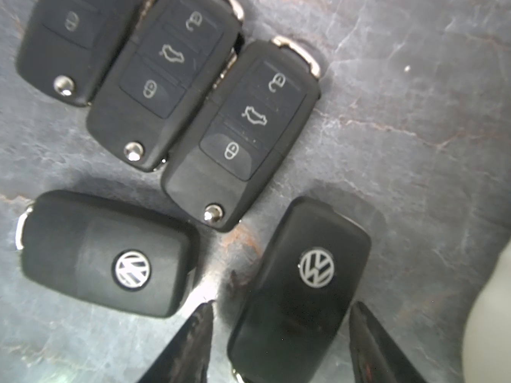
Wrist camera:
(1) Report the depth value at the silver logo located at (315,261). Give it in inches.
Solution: 3.4 in from the camera.
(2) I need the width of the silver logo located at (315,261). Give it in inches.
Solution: About 0.5 in, judging by the image.
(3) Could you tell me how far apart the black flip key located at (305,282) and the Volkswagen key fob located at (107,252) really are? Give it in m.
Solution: That's roughly 0.069 m.
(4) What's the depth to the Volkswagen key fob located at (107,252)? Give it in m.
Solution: Roughly 0.089 m.
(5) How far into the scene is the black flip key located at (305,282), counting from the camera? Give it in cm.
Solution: Roughly 8.6 cm from the viewpoint.
